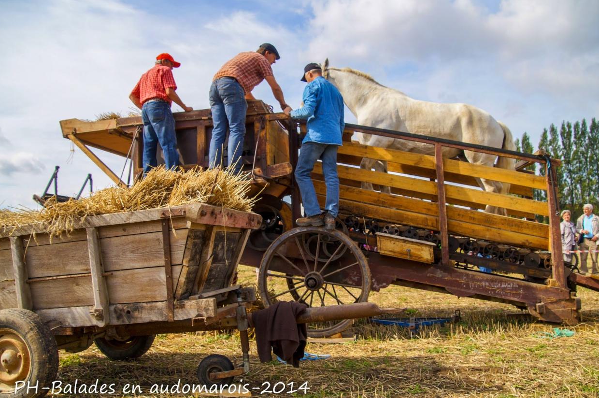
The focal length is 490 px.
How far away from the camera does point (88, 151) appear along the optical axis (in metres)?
6.20

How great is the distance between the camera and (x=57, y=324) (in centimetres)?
355

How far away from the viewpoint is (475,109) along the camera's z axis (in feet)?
26.6

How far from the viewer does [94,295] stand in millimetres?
3465

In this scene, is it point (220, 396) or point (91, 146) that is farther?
point (91, 146)

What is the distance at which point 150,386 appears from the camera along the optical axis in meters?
3.86

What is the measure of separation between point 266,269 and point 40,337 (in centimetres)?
254

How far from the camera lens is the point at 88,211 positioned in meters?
3.50

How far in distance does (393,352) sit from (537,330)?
1932 mm

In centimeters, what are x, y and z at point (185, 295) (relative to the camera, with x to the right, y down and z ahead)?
(-81, 69, 352)

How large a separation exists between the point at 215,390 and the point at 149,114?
11.2ft

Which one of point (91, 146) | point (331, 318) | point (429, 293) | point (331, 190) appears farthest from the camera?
point (429, 293)

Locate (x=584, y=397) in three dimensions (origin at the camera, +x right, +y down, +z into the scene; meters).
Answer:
(2.00, 1.39, 3.43)

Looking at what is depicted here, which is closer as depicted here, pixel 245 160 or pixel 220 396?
pixel 220 396

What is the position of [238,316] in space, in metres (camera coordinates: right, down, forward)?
(-0.44, 0.85, 3.57)

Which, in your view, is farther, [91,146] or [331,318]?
[91,146]

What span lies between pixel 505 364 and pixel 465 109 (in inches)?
194

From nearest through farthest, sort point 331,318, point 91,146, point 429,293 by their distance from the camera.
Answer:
point 331,318 < point 91,146 < point 429,293

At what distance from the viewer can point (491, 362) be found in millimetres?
4385

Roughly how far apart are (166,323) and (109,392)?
2.35 feet

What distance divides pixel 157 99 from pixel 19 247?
2586mm

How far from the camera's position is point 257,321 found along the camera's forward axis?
3.54 m

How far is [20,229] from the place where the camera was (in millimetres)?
3628
